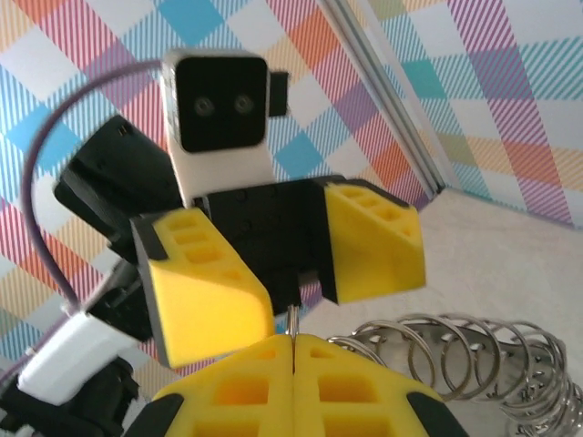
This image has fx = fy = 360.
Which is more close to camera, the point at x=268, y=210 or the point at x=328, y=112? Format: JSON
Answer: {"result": "point at x=268, y=210"}
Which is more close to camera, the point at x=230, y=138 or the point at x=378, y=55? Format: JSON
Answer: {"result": "point at x=230, y=138"}
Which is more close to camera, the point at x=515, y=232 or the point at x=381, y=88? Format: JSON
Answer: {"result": "point at x=515, y=232"}
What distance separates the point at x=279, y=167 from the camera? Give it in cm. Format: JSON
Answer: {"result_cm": 79.7}
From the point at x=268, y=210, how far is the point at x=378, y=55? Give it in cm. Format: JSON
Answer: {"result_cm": 70.1}
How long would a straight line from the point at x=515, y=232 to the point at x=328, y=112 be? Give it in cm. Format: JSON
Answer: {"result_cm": 45.0}
